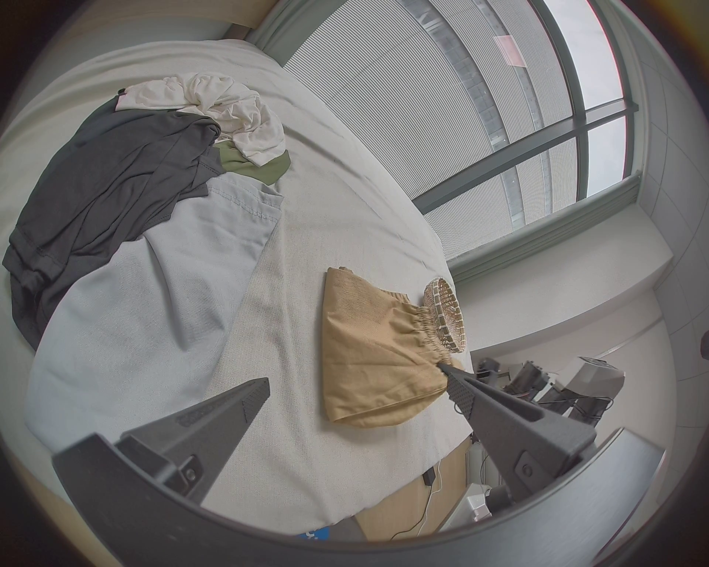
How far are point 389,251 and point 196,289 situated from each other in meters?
0.52

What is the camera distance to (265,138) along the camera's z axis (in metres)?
0.29

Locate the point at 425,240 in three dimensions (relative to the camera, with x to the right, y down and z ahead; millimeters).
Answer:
(425, -256, 1080)

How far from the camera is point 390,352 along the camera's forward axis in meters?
0.28

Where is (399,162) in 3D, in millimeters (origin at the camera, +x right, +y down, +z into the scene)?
(316, -851, 1185)

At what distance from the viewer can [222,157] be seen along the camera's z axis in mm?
224

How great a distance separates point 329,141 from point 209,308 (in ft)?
2.16

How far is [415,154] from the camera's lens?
44.66 inches

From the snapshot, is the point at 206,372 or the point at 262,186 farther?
the point at 262,186

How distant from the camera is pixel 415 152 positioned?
3.678 feet

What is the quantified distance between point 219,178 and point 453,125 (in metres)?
1.43

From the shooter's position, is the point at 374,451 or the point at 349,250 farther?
the point at 349,250

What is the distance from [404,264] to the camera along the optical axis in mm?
654

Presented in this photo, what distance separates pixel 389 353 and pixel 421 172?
1.42 meters

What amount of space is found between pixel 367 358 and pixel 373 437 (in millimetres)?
160

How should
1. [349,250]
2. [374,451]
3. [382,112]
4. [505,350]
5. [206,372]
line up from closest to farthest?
1. [206,372]
2. [374,451]
3. [349,250]
4. [382,112]
5. [505,350]

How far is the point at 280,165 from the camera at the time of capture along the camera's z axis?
33.5 centimetres

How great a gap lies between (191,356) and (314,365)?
15.9 cm

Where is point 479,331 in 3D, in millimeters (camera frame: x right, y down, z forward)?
(1285, 489, 1725)

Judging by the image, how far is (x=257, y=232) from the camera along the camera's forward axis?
9.89 inches

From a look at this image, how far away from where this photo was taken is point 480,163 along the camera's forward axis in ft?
3.67

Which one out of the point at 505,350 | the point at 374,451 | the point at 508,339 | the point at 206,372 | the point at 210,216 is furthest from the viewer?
the point at 505,350
